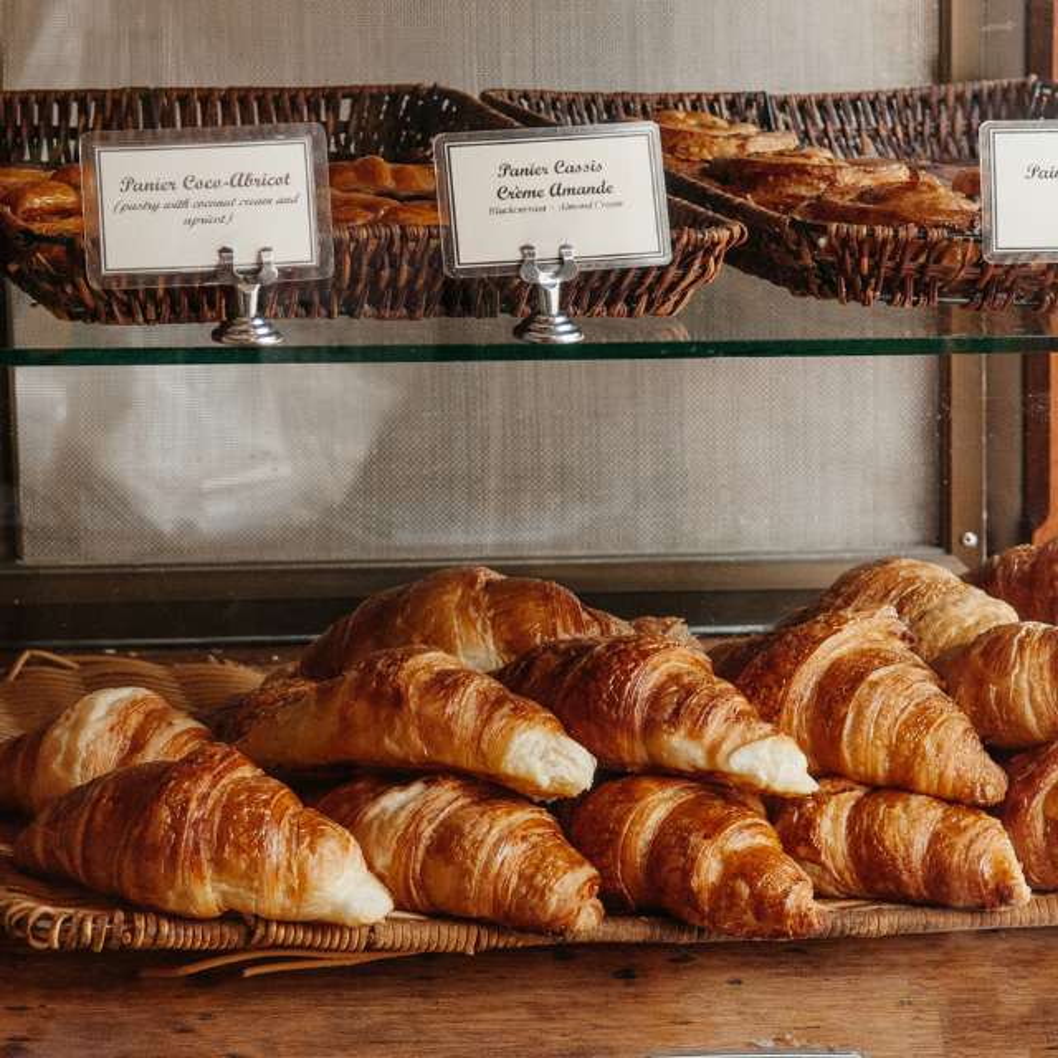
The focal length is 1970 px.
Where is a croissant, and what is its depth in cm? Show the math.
Pixel: (205, 845)
Opposite edges: (37, 819), (384, 888)
Size in the image = √((384 - 37)² + (888 - 819)²) = 354 px
Physical size ≈ 13.5 cm
Distance from the camera = focal length · physical size / size in the image = 1970 · 13.5 / 354 = 75.1 cm
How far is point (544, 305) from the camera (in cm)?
79.6
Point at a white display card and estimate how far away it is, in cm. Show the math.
Pixel: (204, 202)
Opposite edges: (85, 209), (329, 195)
Size in the image = √((329 - 85)² + (209 - 195)²) = 244 px
Physical size ≈ 9.7 cm
Distance from the camera = focal length · physical size / size in the image = 1970 · 9.7 / 244 = 78.3 cm
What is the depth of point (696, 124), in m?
1.005
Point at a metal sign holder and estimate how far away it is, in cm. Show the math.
Pixel: (247, 301)
Opposite edges: (230, 247), (248, 346)
Size in the image = √((248 - 230)² + (346 - 247)²) = 101 px
Physical size ≈ 4.0 cm
Distance from the camera = focal length · physical size / size in the image = 1970 · 4.0 / 101 = 78.0 cm
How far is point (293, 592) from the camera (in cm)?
110.5
